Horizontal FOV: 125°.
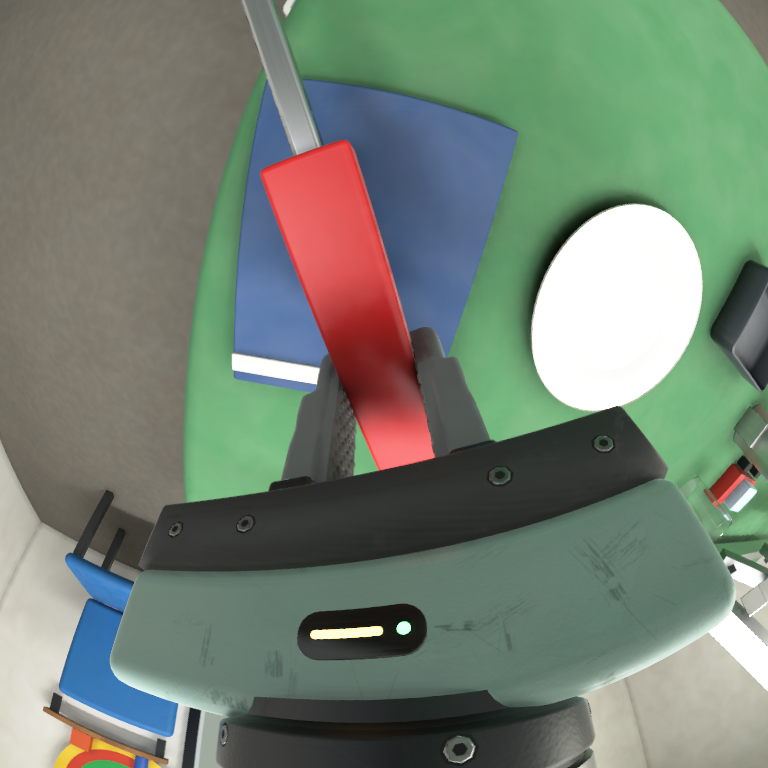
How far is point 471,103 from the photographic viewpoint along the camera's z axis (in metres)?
0.143

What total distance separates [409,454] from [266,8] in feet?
0.589

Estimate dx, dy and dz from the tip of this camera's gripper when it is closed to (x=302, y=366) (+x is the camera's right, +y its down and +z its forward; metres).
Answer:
(-0.048, 0.000, 0.054)

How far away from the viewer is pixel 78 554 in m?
1.133

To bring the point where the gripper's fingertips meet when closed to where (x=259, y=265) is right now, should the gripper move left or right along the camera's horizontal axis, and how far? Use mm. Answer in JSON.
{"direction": "left", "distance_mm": 66}

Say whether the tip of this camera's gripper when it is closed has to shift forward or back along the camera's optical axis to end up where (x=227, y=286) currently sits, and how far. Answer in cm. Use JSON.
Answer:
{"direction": "forward", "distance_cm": 4.4}

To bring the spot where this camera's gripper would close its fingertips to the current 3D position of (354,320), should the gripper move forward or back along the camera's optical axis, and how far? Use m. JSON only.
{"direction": "back", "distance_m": 0.040}

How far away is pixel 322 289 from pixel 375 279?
1.7 centimetres

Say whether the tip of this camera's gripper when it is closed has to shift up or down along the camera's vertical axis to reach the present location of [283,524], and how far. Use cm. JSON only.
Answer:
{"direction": "down", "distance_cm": 3.8}

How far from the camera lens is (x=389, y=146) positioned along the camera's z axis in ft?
0.470

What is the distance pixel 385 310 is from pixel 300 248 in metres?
0.033

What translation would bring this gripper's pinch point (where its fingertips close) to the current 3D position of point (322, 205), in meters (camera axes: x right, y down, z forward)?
(-0.017, -0.041, -0.060)

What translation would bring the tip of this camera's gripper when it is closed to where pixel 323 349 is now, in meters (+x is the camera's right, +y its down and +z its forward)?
(-0.035, -0.009, 0.051)

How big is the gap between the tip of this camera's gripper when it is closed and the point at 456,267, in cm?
7.0

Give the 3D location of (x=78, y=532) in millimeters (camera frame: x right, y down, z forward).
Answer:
(-2377, 1156, 1828)

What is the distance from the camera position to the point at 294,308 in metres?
0.189

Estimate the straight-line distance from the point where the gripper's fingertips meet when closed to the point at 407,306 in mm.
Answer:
52

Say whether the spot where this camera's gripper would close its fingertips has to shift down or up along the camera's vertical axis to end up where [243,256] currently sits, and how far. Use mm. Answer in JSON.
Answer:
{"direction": "up", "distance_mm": 58}

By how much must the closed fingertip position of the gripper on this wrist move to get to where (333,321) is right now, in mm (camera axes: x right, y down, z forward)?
(-16, -10, -40)

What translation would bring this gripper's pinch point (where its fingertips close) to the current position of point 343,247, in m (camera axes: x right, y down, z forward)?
(-0.011, -0.030, -0.053)
